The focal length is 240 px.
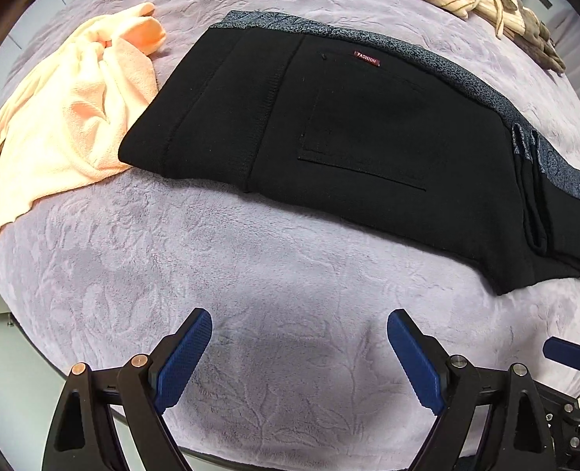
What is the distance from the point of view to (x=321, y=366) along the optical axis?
0.517ft

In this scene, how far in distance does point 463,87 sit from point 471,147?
100 mm

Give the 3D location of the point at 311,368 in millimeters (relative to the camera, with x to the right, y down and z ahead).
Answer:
(15, 97, 157)

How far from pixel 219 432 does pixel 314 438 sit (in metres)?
0.08

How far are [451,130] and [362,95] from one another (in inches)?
3.82

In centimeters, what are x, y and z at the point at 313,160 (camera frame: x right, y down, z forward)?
(1.6, -5.4, 16.6)

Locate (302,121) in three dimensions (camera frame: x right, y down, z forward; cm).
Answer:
(0.9, -8.9, 17.2)

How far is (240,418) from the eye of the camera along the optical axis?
0.14 metres

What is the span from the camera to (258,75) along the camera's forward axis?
18.4 cm

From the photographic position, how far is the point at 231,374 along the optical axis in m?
0.15

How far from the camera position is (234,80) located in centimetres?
18.4

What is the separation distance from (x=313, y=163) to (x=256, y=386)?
0.17 metres

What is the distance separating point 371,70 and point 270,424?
1.061ft

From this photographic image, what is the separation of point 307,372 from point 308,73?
0.814 ft

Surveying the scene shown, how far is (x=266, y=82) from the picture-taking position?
18.1 cm

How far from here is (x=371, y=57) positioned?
190 mm

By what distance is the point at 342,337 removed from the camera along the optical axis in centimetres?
16.2

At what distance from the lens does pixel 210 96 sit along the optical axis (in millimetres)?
182
